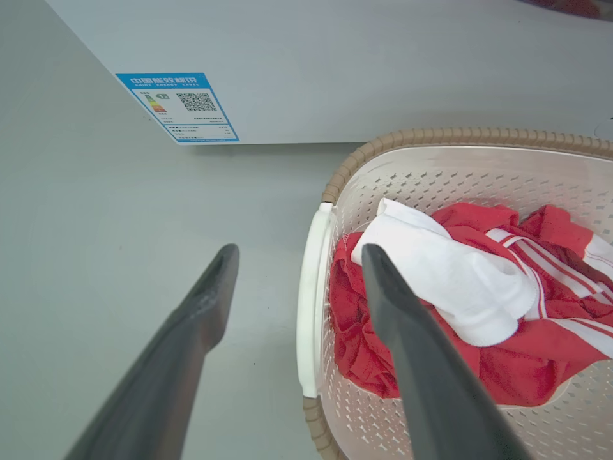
**Question:** Estimate how far from the lens the spot at (49,319) is. (in m)
**Answer:** Approx. 0.342 m.

**Question:** distance from the spot at (105,27) to the blue label @ (178,106), in m?
**Answer:** Approx. 0.086 m.

**Question:** closest to cam between the spot at (154,294) and the blue label @ (178,106)?
**Answer:** The blue label @ (178,106).

**Question:** In this picture, how far from the camera is the spot at (486,232), in m?
**Answer:** Approx. 0.283 m.

**Question:** What's the distance to the spot at (105,27) from the camera position, in m?
**Answer:** Approx. 0.193 m.

**Question:** What's the distance between the spot at (235,220) and the spot at (315,175), in m?
**Answer:** Approx. 0.111 m.

